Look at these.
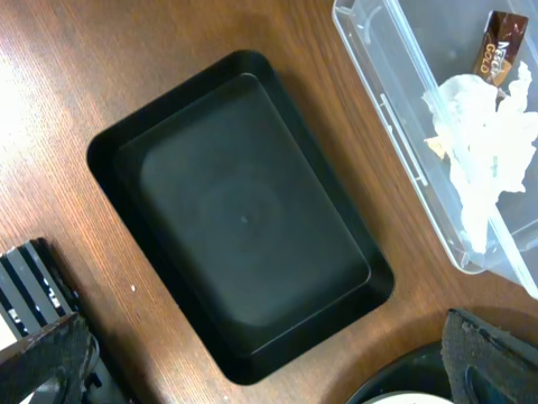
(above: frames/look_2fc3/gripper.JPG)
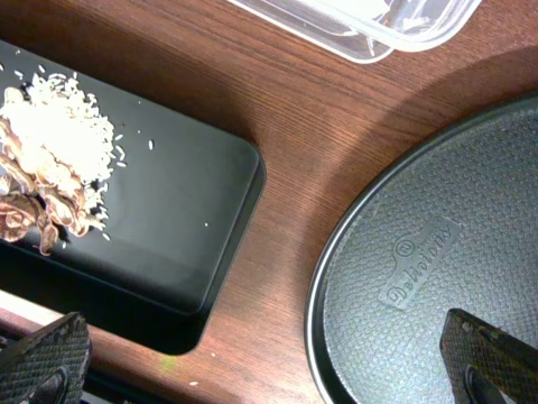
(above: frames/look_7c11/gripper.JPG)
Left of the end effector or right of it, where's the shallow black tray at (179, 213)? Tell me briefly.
Confirmed: left.
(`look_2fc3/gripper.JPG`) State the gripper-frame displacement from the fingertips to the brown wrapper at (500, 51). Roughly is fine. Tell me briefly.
That's 23 cm right, 5 cm up and 32 cm forward.
